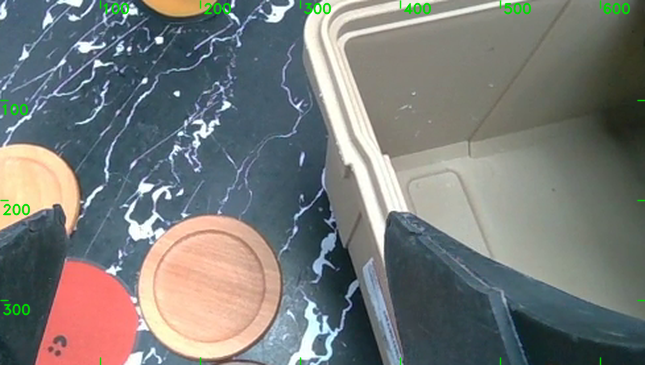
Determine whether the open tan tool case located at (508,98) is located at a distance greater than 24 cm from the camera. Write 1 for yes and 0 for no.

1

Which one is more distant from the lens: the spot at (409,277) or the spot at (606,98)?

The spot at (606,98).

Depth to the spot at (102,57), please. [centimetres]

40.7 cm.

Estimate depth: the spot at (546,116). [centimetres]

38.9 cm.

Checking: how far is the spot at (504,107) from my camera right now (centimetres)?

35.4 cm.

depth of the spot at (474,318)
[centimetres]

9.6 cm.

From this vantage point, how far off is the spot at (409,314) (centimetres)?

13.2 cm.

